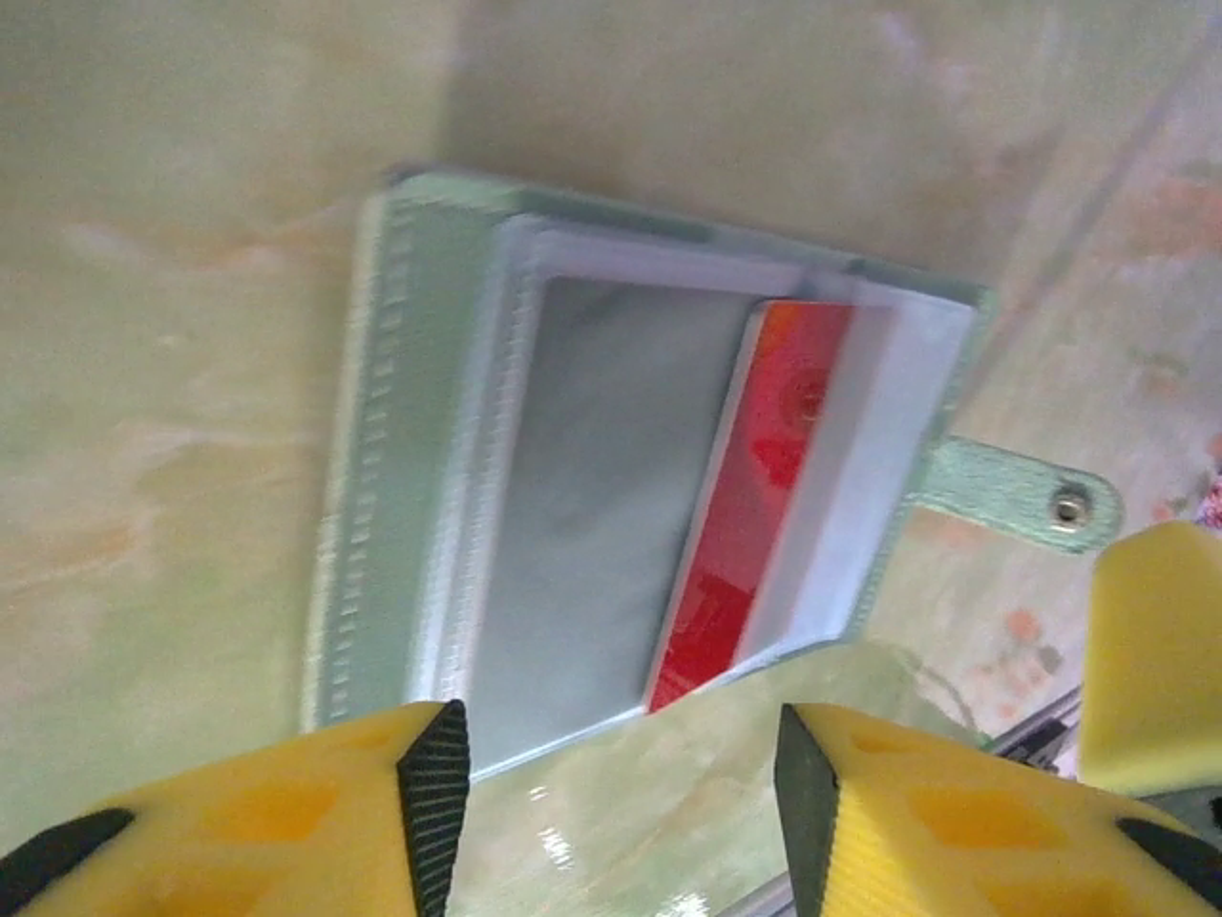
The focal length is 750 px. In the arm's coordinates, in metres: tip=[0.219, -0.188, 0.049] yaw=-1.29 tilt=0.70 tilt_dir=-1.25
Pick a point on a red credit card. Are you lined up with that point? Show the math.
Red credit card: pixel (753, 488)
Spot straight below the gripper: (480, 567)
Error right in the image ≈ 0.058 m
Error up in the image ≈ -0.004 m
Image right, in the arm's axes = (cos(yaw), sin(yaw)) = (cos(-1.29), sin(-1.29)) = (0.277, -0.961)
Image up, in the arm's axes = (-sin(yaw), cos(yaw)) = (0.961, 0.277)
Move = error right * image right + error up * image up = 0.058 * (0.277, -0.961) + (-0.004) * (0.961, 0.277) = (0.012, -0.057) m
Goal = tip + move = (0.219, -0.188) + (0.012, -0.057) = (0.231, -0.245) m
Distance to move = sqrt(0.012^2 + (-0.057)^2) = 0.058 m
Lined up (within 0.02 m)? 0.058 >= 0.02, so no
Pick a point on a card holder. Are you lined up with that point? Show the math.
Card holder: pixel (411, 478)
Spot straight below the gripper: (480, 567)
Error right in the image ≈ -0.008 m
Error up in the image ≈ 0.017 m
Image right, in the arm's axes = (cos(yaw), sin(yaw)) = (cos(-1.29), sin(-1.29)) = (0.277, -0.961)
Image up, in the arm's axes = (-sin(yaw), cos(yaw)) = (0.961, 0.277)
Move = error right * image right + error up * image up = -0.008 * (0.277, -0.961) + 0.017 * (0.961, 0.277) = (0.014, 0.012) m
Goal = tip + move = (0.219, -0.188) + (0.014, 0.012) = (0.233, -0.176) m
Distance to move = sqrt(0.014^2 + 0.012^2) = 0.018 m
Lined up (within 0.02 m)? 0.018 < 0.02, so yes
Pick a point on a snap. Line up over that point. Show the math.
Snap: pixel (1032, 501)
Spot straight below the gripper: (480, 567)
Error right in the image ≈ 0.146 m
Error up in the image ≈ -0.029 m, after correcting for the viewing angle (in raw pixels, the point is above the landing spot)
Image right, in the arm's axes = (cos(yaw), sin(yaw)) = (cos(-1.29), sin(-1.29)) = (0.277, -0.961)
Image up, in the arm's axes = (-sin(yaw), cos(yaw)) = (0.961, 0.277)
Move = error right * image right + error up * image up = 0.146 * (0.277, -0.961) + (-0.029) * (0.961, 0.277) = (0.013, -0.148) m
Goal = tip + move = (0.219, -0.188) + (0.013, -0.148) = (0.232, -0.336) m
Distance to move = sqrt(0.013^2 + (-0.148)^2) = 0.149 m
Lined up before the move (within 0.02 m)? 0.149 >= 0.02, so no
